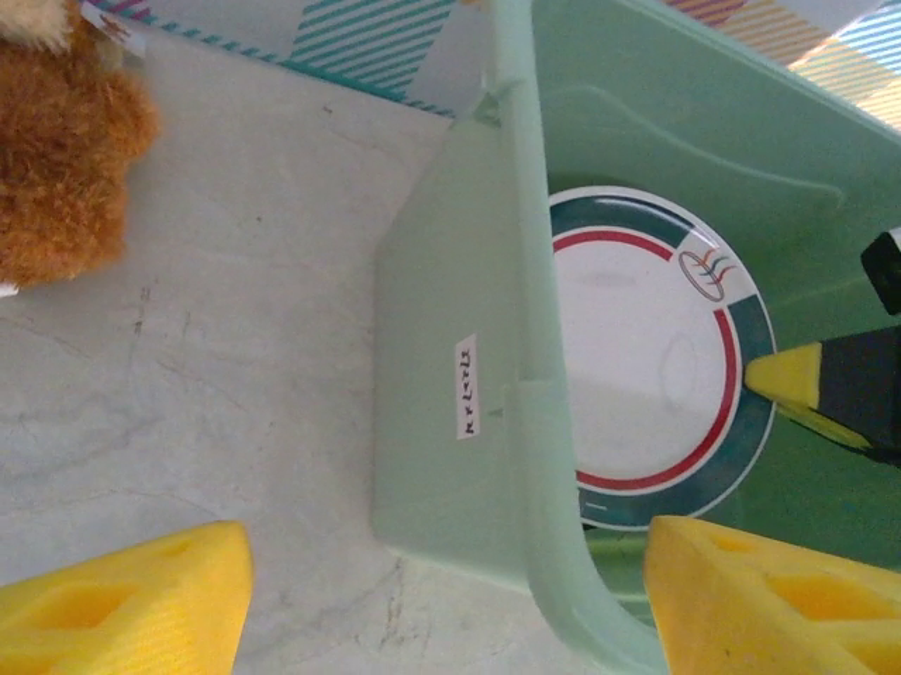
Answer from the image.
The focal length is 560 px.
The straight-line distance between the gripper tips and the bin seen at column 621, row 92 is 24.9 centimeters.
Relative to the end effector, the teal-and-red banded plate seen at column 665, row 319 falls on the right.
The camera's distance to the teal-and-red banded plate comes out to 30.7 centimeters.
